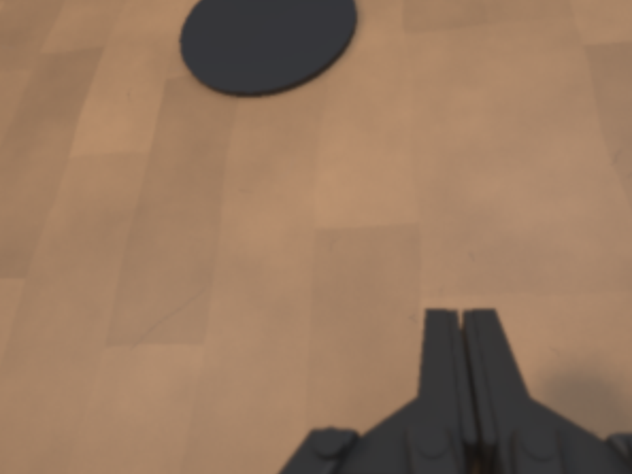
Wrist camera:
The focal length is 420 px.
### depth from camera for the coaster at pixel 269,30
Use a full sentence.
The coaster at pixel 269,30 appears at a camera distance of 218 millimetres.

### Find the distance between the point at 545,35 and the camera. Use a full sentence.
The point at 545,35 appears at a camera distance of 177 millimetres.

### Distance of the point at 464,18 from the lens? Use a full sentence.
Seen from the camera, the point at 464,18 lies at a depth of 194 millimetres.

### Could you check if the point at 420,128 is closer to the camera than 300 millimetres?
yes

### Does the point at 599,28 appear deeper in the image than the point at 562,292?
yes

